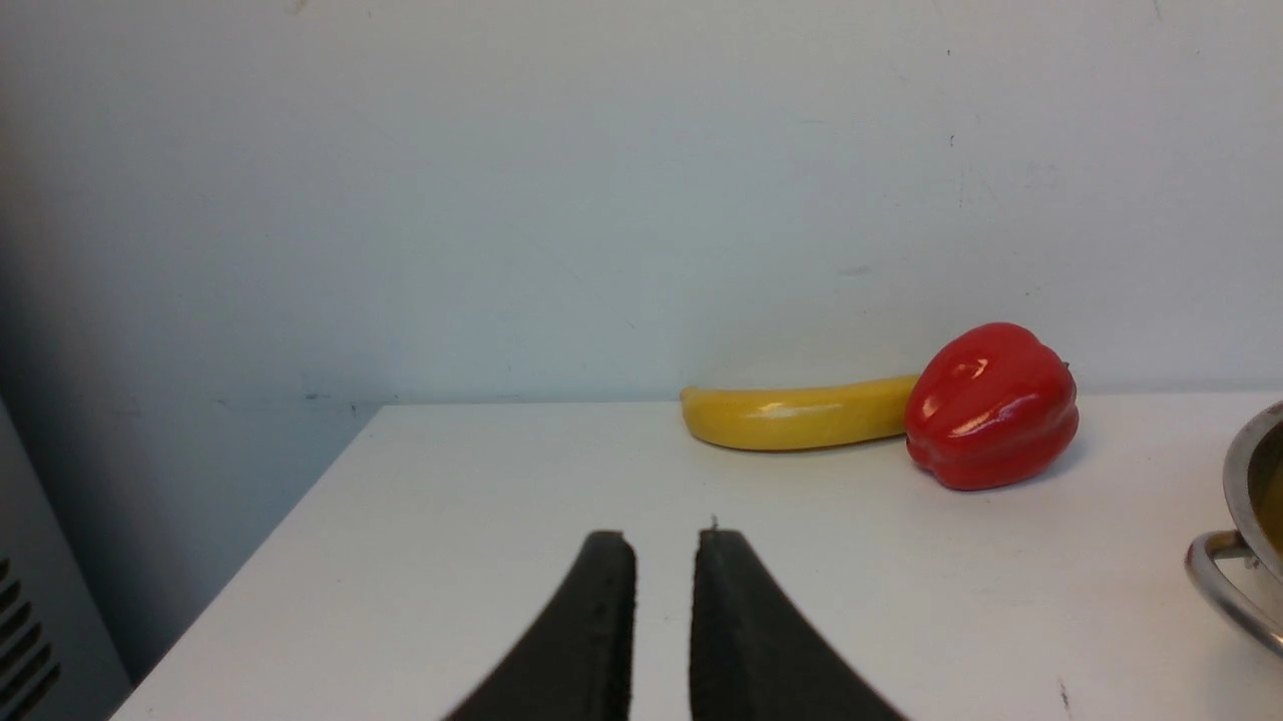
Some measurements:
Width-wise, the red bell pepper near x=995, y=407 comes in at 0.086 meters.
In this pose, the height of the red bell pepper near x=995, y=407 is 0.071 meters.
